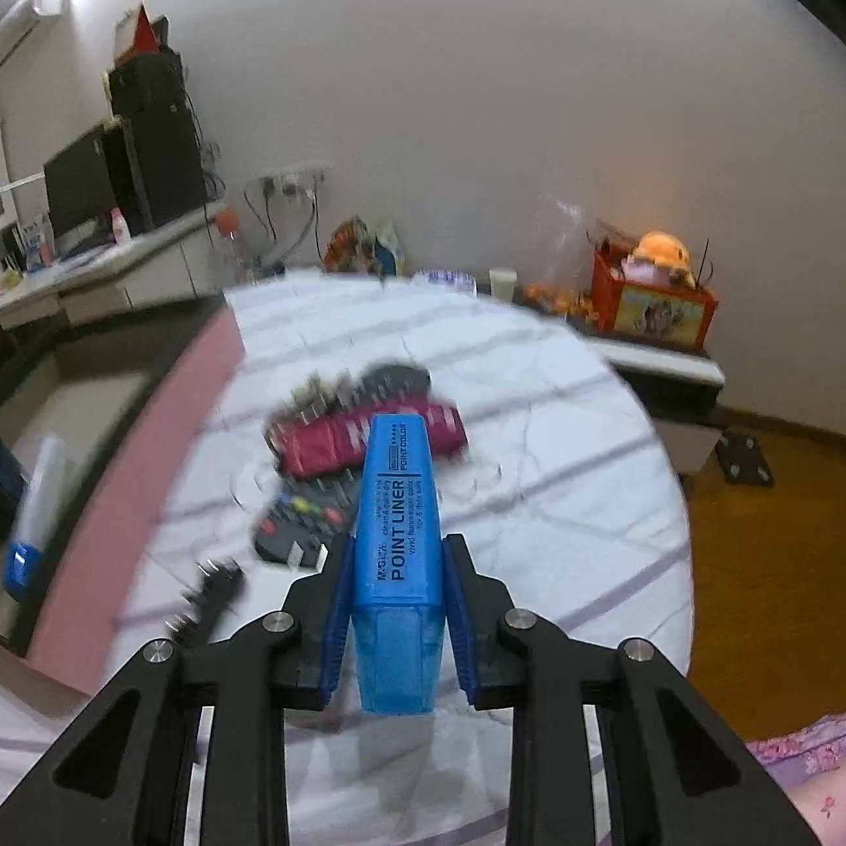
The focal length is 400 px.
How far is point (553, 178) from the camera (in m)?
0.827
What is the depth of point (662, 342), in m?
0.863
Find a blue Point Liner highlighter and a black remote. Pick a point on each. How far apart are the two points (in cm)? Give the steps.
Blue Point Liner highlighter: at (400, 521), depth: about 11.7 cm
Black remote: at (306, 521), depth: about 18.3 cm
Offset in the image plane: about 4.5 cm
Depth offset = 18.3 - 11.7 = 6.6 cm
Straight-line distance = sqrt(offset in the image plane^2 + depth offset^2) = sqrt(4.5^2 + 6.6^2) = 8.0 cm
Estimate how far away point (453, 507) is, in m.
0.192
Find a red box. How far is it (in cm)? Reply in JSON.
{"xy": [654, 297], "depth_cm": 78.7}
